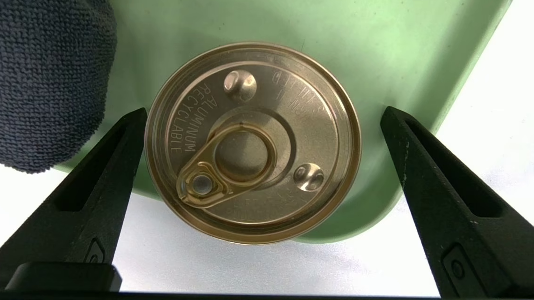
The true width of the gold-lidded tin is 7 centimetres.
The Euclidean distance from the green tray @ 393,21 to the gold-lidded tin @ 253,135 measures 7 centimetres.
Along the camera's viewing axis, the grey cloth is 8 centimetres out.
